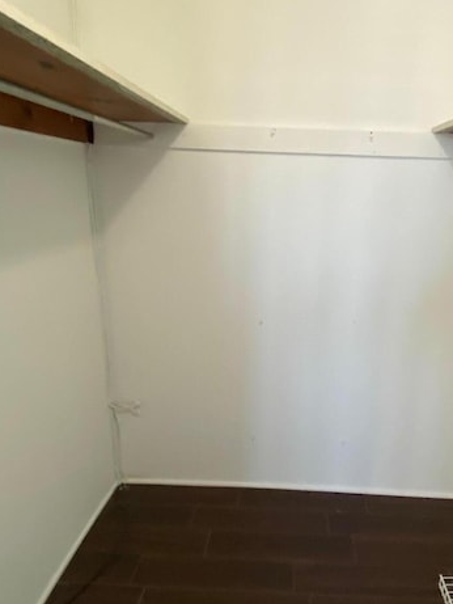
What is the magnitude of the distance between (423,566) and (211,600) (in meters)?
0.86

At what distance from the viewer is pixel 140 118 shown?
5.97ft

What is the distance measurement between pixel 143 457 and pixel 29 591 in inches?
30.4

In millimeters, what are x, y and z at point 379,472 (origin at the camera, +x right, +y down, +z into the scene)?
(765, 849, 2147)

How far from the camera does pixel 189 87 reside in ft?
6.26

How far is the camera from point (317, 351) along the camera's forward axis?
2.07m

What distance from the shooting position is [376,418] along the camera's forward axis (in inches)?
82.3

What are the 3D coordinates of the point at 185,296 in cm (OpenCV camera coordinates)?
(-17, -1, 210)

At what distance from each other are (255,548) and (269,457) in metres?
0.44

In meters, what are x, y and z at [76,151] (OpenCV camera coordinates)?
(-0.56, -0.58, 1.93)

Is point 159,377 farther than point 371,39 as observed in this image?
Yes

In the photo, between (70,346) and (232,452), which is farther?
(232,452)

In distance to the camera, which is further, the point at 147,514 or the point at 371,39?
the point at 147,514

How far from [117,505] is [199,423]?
0.53 meters

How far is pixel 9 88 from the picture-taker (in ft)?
3.86

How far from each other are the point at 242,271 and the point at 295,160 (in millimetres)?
513

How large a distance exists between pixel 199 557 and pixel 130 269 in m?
1.25

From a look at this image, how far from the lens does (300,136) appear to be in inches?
72.7

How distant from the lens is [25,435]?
5.26 ft

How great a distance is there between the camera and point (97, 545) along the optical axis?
6.43 ft

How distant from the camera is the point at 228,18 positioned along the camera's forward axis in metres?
1.83
